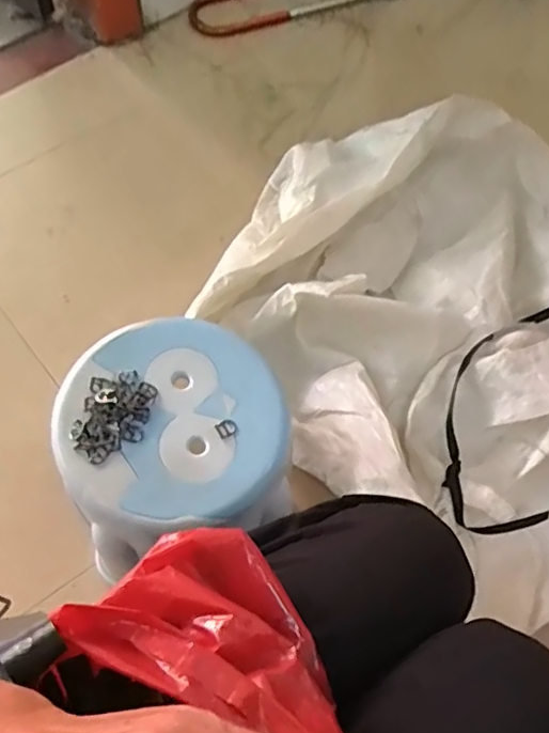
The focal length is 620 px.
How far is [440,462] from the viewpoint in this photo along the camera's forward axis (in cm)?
76.9

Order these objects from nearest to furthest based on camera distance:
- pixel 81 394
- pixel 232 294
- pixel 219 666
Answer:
pixel 219 666 → pixel 81 394 → pixel 232 294

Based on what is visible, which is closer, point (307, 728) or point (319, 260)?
point (307, 728)

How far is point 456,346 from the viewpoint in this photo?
2.650 feet

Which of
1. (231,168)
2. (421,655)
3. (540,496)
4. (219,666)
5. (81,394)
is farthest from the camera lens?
(231,168)

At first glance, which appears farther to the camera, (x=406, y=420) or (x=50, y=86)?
(x=50, y=86)

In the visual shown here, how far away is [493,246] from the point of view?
913 mm

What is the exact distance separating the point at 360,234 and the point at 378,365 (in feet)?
0.737

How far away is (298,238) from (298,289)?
9.1 centimetres

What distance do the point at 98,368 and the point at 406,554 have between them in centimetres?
37.1

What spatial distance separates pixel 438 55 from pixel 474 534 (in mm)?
844

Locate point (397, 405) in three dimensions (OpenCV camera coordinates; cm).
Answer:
(15.8, 5.6, 80.3)

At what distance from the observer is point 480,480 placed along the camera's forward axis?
75.5 cm

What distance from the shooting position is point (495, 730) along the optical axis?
11.79 inches

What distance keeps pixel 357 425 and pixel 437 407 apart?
0.388 ft

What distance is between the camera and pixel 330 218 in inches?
34.45

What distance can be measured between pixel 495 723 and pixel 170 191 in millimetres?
892

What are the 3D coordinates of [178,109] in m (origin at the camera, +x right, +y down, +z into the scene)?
(-0.152, -0.393, 1.057)

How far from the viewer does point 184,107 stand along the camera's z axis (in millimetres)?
1054

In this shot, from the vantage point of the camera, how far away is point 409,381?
2.647 feet

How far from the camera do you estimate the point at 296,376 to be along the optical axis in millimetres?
833

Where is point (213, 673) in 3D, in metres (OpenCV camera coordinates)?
(-0.028, 0.143, 0.267)

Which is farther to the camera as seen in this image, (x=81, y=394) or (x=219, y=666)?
(x=81, y=394)
